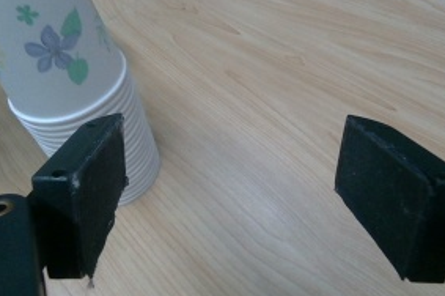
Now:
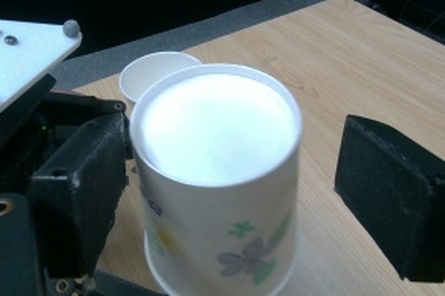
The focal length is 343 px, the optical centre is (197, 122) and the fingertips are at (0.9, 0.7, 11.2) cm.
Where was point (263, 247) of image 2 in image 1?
[59, 39]
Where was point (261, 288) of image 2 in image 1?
[87, 90]
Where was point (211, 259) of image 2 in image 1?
[22, 52]
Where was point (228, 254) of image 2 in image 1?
[31, 44]
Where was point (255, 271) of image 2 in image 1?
[66, 66]
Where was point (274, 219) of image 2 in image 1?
[57, 9]
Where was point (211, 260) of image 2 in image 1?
[23, 54]
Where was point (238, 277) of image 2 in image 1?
[54, 73]
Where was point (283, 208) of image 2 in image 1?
[65, 3]
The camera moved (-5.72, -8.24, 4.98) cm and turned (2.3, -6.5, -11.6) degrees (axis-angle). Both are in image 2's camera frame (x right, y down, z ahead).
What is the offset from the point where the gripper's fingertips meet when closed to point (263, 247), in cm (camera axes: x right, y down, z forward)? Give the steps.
In image 1: (59, 39)
Lens distortion: small
Corrected for the turn = (59, 39) rotated by (-2.3, 6.5, 11.6) degrees = (120, 35)
Shift in y = 35 - 247 = -212 px
Pixels from centre = 35 - 122 = -87 px
Depth = (focal length * move down - pixels from centre * move ahead) / shift = (343 * (-8.24) - (-87) * 4.98) / (-212) = (-2826.32 - (-433.26)) / (-212) = -2393.06 / (-212) = 11.3 cm
Right of the camera = (x - centre x) * depth / focal length = (263 - 197) * 11.3 / 343 = 2.2 cm
Down from the camera = (y - centre y) * depth / focal length = (247 - 122) * 11.3 / 343 = 4.1 cm
Offset = (right, down, depth) - fingertips = (2.2, 4.1, 11.3) - (0.9, 0.7, 11.2) = (1.3, 3.4, 0.1) cm
Between the fingers? no
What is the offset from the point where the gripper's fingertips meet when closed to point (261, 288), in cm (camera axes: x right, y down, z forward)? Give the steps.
In image 1: (87, 90)
Lens distortion: small
Corrected for the turn = (87, 90) rotated by (-2.3, 6.5, 11.6) degrees = (136, 88)
Shift in y = 88 - 288 = -200 px
Pixels from centre = 88 - 122 = -34 px
Depth = (focal length * move down - pixels from centre * move ahead) / shift = (343 * (-8.24) - (-34) * 4.98) / (-200) = (-2826.32 - (-169.32)) / (-200) = -2657 / (-200) = 13.3 cm
Right of the camera = (x - centre x) * depth / focal length = (261 - 197) * 13.3 / 343 = 2.5 cm
Down from the camera = (y - centre y) * depth / focal length = (288 - 122) * 13.3 / 343 = 6.4 cm
Offset = (right, down, depth) - fingertips = (2.5, 6.4, 13.3) - (0.9, 0.7, 11.2) = (1.6, 5.7, 2.1) cm
Between the fingers? no
